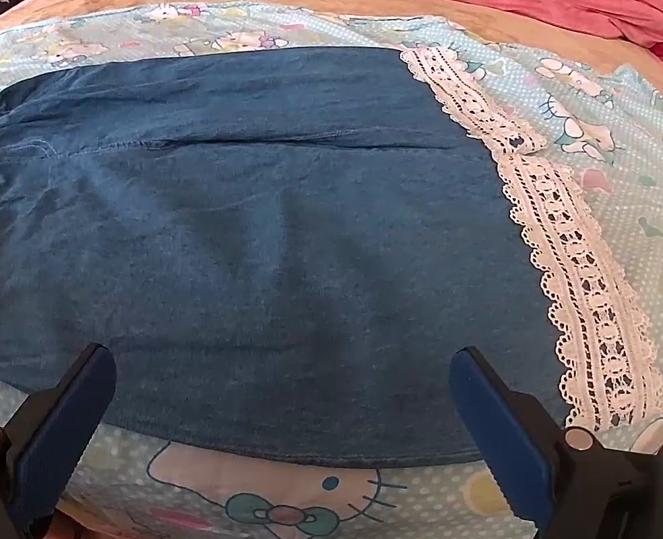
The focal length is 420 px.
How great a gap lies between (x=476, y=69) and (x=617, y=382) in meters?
0.380

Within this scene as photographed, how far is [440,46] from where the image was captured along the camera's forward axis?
0.459 meters

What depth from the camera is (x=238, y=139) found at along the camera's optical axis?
278 mm

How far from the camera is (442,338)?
18.7 centimetres

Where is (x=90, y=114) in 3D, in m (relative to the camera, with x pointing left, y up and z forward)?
(0.206, 0.132, 0.294)

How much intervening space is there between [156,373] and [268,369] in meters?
0.050

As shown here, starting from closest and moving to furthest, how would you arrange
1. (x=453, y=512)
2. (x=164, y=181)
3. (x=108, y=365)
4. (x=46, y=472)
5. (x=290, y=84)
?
(x=46, y=472)
(x=108, y=365)
(x=453, y=512)
(x=164, y=181)
(x=290, y=84)

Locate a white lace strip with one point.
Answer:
[569, 251]

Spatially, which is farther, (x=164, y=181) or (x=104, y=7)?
(x=104, y=7)

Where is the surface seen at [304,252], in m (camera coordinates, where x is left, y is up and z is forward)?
(0.014, 0.008, 0.213)

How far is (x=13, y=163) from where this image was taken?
0.799 feet

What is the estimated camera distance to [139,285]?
0.635 feet

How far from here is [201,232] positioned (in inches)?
8.56

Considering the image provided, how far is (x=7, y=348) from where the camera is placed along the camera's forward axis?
6.39 inches

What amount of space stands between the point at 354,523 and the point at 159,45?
0.518 m

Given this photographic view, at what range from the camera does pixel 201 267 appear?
0.665ft

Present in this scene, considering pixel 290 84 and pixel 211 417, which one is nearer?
pixel 211 417

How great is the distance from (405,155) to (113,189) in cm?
19.7
